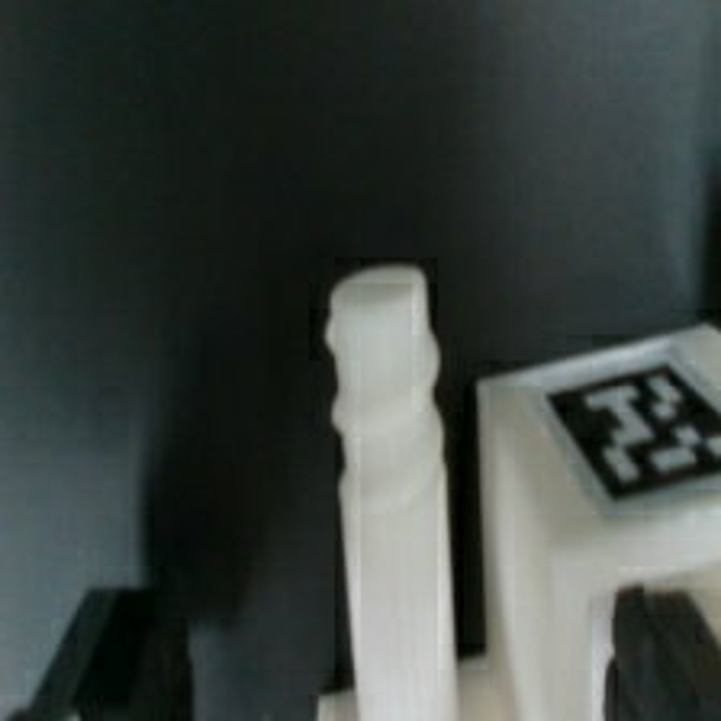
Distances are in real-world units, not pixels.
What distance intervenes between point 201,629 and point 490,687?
0.165 feet

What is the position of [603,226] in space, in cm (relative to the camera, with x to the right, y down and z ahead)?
(3.7, -1.1, 8.0)

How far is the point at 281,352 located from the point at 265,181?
0.59 inches

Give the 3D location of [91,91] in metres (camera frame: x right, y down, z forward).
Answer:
(-0.038, -0.021, 0.071)

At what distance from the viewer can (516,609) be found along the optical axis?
0.07 meters

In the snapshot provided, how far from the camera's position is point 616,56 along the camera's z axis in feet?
0.25

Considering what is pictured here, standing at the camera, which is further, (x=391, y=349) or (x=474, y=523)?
(x=474, y=523)

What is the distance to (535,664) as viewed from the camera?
68 millimetres

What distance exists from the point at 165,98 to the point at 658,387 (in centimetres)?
7.5

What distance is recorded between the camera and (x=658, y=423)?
7.0 cm

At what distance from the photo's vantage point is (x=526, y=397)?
0.08m

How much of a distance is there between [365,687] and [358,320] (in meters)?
0.03

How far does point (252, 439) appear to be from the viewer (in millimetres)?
82

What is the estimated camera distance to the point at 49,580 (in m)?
0.08

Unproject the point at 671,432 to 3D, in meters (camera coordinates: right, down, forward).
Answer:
(0.041, 0.006, 0.068)

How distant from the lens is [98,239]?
75 mm

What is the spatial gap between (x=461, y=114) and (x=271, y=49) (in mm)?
28

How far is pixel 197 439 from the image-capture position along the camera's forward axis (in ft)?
0.27

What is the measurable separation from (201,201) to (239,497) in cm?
2.8
